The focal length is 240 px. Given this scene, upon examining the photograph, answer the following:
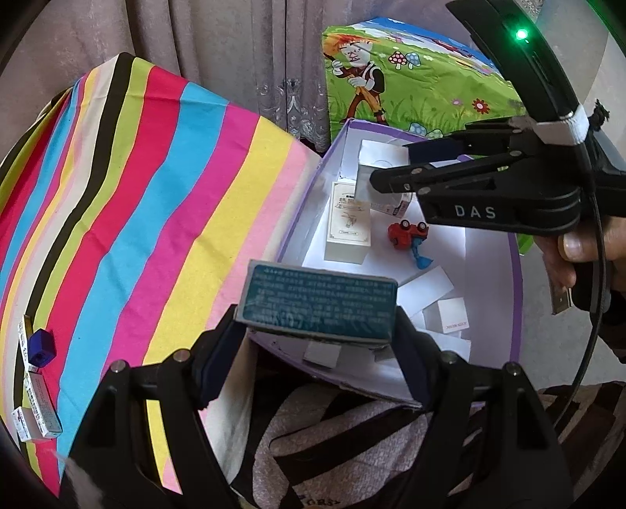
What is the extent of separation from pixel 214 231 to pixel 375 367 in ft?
0.67

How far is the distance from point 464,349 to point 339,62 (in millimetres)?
552

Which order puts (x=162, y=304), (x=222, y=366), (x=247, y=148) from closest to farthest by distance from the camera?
(x=222, y=366)
(x=162, y=304)
(x=247, y=148)

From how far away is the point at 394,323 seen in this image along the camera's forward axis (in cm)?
9.6

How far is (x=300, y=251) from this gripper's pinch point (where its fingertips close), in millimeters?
130

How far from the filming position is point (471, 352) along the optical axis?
229 millimetres

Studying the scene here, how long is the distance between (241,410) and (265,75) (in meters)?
0.84

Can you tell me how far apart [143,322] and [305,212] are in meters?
0.17

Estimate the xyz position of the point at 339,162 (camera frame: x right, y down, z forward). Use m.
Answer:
(0.036, -0.126, 0.310)

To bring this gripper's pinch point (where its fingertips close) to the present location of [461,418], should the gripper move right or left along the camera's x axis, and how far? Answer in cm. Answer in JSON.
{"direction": "right", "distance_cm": 4.1}

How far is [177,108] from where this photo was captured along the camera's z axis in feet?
0.70

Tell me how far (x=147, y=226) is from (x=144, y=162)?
0.08 meters

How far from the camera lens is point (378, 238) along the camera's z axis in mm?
310

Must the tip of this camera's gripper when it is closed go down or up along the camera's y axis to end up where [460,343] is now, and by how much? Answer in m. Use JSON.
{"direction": "down", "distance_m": 0.058}

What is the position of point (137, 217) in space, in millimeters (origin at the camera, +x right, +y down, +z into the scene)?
(-173, -37, 190)

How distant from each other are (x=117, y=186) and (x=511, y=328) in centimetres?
45.1

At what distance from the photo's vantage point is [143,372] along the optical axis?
0.07 meters

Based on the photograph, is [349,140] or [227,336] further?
[349,140]

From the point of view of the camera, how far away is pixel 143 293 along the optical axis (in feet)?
0.53

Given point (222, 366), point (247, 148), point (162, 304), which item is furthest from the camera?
point (247, 148)

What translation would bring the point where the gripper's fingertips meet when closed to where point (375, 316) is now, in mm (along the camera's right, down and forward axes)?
(26, -9, -34)

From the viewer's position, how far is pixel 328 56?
15.15 inches

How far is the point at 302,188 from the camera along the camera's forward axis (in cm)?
23.3

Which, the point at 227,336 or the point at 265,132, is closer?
the point at 227,336

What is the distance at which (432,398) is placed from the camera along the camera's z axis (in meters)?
0.06

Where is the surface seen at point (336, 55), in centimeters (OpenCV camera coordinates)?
(5.1, -42.0, 37.8)

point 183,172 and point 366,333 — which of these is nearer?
point 366,333
